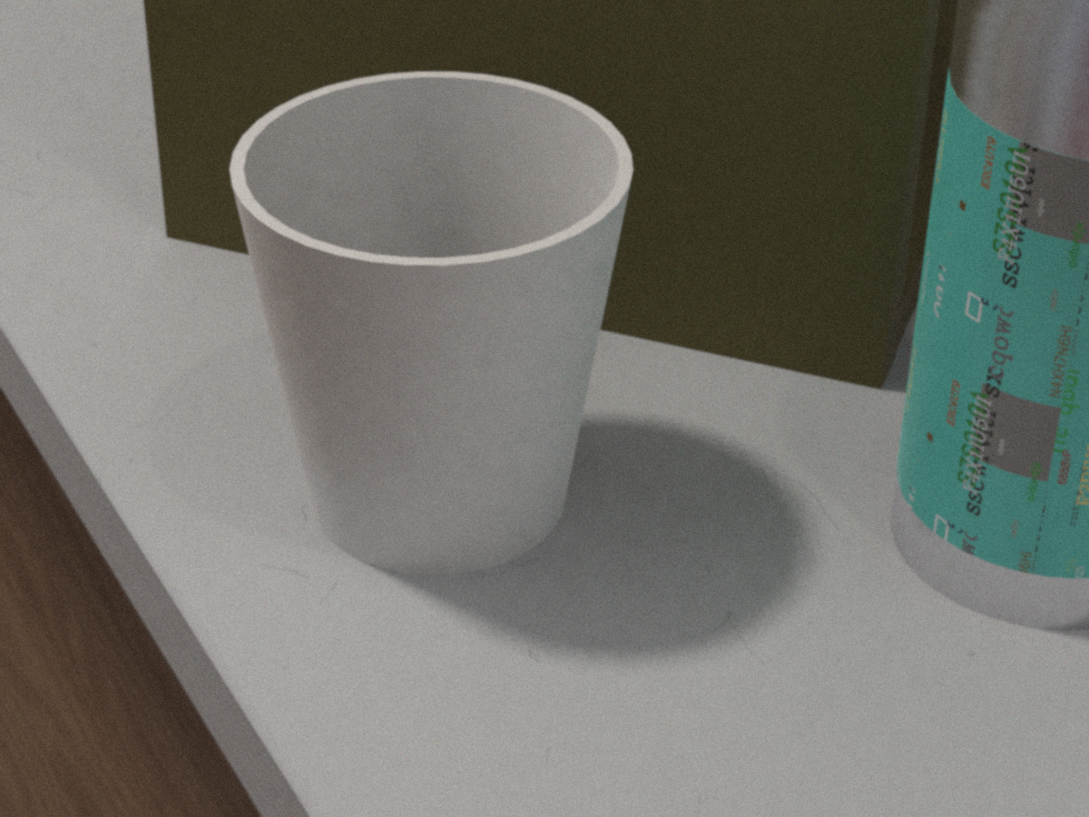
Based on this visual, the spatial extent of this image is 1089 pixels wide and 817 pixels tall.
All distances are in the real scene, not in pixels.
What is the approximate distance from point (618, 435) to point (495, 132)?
0.085 metres

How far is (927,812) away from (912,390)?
0.099 meters

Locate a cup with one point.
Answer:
(434, 347)

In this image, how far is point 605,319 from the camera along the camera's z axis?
58.8 centimetres

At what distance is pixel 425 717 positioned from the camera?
46.5 centimetres

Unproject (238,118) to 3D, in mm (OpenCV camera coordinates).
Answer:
(-83, -79, 595)

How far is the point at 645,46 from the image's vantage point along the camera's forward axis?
53.9cm

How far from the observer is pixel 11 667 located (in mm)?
1605

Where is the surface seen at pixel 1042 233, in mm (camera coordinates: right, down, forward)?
(100, -35, 439)

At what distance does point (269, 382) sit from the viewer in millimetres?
568

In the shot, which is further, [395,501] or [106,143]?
[106,143]

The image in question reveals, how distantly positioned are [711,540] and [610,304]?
93 mm

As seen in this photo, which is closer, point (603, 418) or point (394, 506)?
point (394, 506)

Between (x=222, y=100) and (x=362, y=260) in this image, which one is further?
(x=222, y=100)

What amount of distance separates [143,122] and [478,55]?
167mm

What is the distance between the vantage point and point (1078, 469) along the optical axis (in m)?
0.466

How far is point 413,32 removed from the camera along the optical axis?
1.839ft

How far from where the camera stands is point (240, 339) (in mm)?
584
